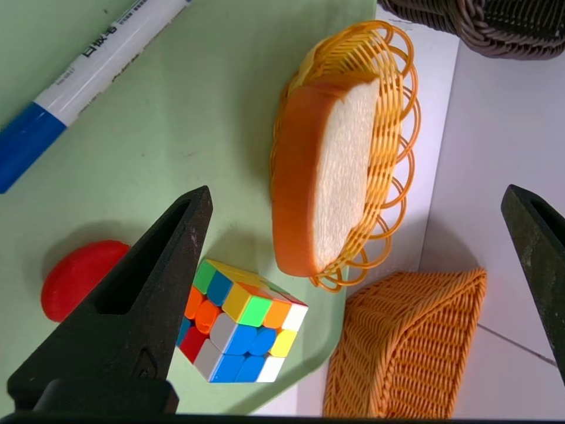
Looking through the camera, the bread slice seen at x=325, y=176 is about 17.4 cm away.
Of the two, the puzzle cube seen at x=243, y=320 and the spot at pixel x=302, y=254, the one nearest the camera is the spot at pixel x=302, y=254.
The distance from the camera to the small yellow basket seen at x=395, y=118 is 27.5 cm.
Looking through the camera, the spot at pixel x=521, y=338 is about 39.3 cm away.
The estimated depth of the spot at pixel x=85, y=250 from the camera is 19.4 cm.
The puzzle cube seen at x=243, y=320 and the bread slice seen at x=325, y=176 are 9.9 cm apart.
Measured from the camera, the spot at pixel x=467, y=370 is 45.5 cm away.
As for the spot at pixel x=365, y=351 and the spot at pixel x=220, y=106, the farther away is the spot at pixel x=365, y=351.
